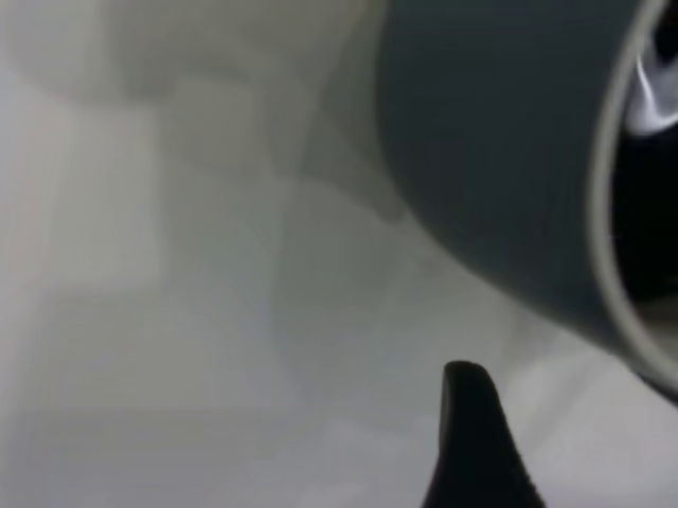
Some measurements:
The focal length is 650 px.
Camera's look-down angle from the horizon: 68°
